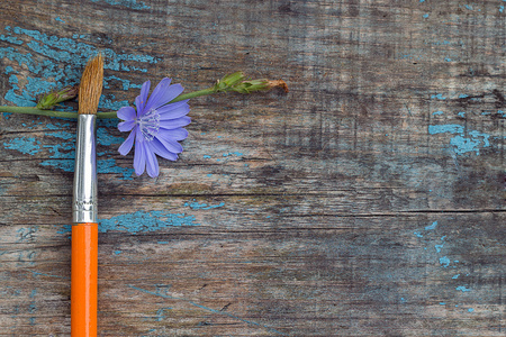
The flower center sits 7.7 in from the camera.
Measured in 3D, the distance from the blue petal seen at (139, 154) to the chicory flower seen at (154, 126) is 0.5 in.
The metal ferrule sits 7.6 in from the camera.
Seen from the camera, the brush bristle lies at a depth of 7.7 in.
